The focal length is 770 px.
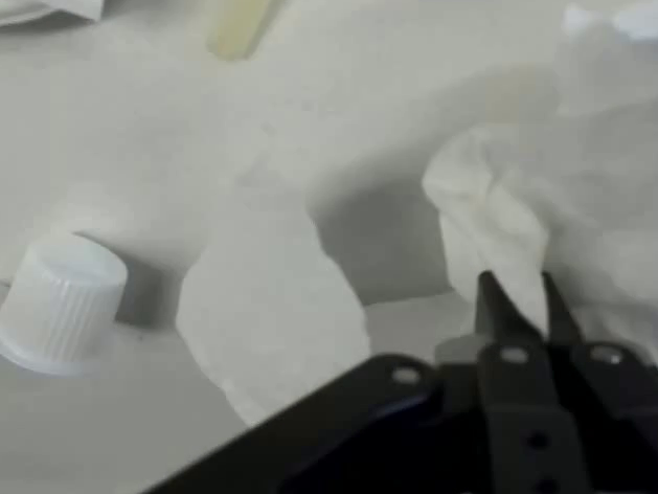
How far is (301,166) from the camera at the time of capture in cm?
21.2

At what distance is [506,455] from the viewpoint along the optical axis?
0.306 feet

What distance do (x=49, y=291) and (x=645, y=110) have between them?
0.506 feet

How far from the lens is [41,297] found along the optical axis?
0.687 feet

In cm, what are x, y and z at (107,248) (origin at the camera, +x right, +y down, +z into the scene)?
(-6.5, 0.1, 22.9)

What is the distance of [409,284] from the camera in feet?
0.766

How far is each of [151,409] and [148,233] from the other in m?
0.072

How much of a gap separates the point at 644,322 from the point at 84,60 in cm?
14.7

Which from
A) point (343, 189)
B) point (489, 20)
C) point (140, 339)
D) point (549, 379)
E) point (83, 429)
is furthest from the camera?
point (83, 429)

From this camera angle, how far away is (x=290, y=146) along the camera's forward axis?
209 mm

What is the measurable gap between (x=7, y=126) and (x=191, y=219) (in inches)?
2.10

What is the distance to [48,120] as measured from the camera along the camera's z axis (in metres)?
0.207

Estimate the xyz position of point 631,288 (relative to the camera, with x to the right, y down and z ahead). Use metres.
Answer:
(0.060, 0.008, 0.150)

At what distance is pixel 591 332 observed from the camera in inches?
5.98

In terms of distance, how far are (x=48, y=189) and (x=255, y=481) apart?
148 mm

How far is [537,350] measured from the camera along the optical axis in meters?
0.130

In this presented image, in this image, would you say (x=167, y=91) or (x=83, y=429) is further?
(x=83, y=429)

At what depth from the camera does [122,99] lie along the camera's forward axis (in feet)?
0.666

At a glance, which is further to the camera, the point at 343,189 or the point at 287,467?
the point at 343,189

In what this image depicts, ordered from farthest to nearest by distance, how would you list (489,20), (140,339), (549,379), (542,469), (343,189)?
(140,339), (343,189), (489,20), (549,379), (542,469)

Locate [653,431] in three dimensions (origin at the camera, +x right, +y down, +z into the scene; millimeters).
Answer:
(42, 24, 98)

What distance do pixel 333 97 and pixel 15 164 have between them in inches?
3.50

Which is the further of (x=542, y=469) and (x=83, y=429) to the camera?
(x=83, y=429)
